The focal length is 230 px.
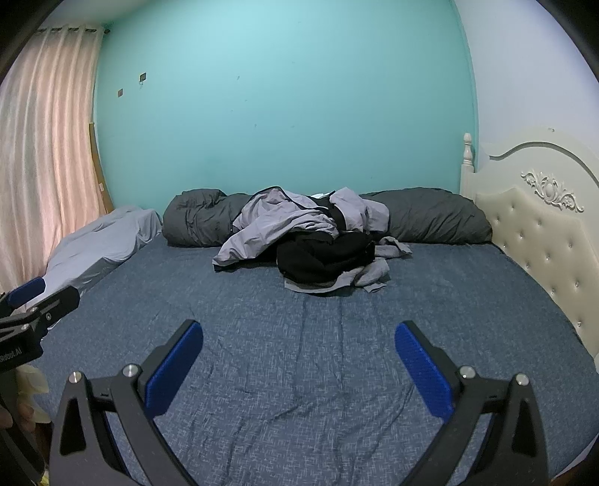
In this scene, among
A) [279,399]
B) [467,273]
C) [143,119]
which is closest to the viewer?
[279,399]

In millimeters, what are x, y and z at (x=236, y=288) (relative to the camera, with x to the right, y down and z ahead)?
(-213, 126, 804)

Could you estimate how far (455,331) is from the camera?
0.52 m

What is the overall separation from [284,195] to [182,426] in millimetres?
892

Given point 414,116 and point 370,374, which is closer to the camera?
point 370,374

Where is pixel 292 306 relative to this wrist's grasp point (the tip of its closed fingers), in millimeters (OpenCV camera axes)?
(-12, 128, 574)

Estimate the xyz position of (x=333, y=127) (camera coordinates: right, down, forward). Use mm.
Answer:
(213, -724, 1164)

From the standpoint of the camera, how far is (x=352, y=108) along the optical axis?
43.21 inches

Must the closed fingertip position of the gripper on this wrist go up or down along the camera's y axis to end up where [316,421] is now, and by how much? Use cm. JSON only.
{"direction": "down", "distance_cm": 30.7}

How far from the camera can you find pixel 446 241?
3.120 ft

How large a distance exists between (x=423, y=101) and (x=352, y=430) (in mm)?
1570

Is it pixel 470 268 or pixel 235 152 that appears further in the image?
pixel 235 152

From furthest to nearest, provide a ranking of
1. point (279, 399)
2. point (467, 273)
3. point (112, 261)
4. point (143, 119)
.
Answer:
1. point (143, 119)
2. point (112, 261)
3. point (467, 273)
4. point (279, 399)

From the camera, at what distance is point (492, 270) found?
70.6 cm

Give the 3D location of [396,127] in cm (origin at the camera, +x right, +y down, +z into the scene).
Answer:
(59.2, -74.1, 110.6)

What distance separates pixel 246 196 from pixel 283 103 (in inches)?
23.79

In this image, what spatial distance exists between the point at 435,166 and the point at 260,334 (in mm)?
1354

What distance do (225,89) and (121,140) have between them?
3.248ft

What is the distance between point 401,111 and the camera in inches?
41.52

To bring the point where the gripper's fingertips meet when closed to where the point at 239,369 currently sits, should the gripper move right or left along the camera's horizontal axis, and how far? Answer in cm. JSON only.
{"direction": "left", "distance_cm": 13.9}

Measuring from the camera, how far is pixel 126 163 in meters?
1.35

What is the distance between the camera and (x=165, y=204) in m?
1.47

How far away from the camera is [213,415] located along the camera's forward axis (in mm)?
384

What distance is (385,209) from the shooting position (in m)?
0.95

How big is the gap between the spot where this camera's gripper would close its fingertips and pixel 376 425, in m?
0.41

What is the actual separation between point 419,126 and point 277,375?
1432mm

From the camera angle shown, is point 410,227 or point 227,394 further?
point 410,227
